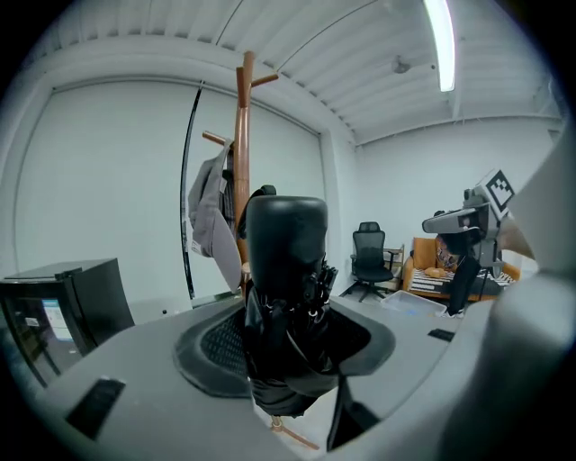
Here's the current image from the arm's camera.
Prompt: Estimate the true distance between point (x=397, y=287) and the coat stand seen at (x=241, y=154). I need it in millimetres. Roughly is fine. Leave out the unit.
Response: 2358

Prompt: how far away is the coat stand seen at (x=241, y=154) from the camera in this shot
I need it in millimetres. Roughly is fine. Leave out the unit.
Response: 248

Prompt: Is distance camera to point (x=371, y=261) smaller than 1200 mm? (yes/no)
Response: No.

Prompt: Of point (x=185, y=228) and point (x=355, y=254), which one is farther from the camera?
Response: point (x=355, y=254)

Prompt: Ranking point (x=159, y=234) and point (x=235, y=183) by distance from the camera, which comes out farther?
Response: point (x=159, y=234)

